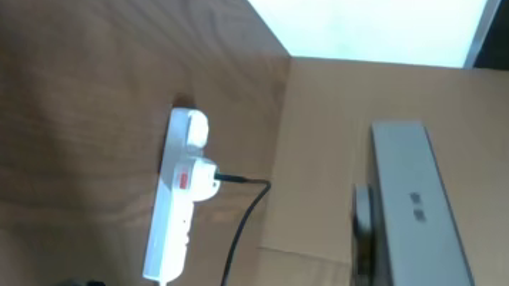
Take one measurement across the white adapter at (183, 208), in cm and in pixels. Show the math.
Physical size ≈ 20.9 cm
Endpoints: (171, 280), (201, 113)
Size in pixels = sqrt((201 - 171)^2 + (280 - 113)^2) = 170 px
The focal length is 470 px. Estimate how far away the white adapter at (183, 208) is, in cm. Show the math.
Distance = focal length * physical size / size in pixels = 470 * 20.9 / 170 = 57.8 cm
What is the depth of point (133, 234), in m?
0.517
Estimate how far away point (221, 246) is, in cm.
75.7
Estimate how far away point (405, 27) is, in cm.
76.3
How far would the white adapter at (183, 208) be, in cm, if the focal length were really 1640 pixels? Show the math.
Distance = focal length * physical size / size in pixels = 1640 * 20.9 / 170 = 201.6 cm
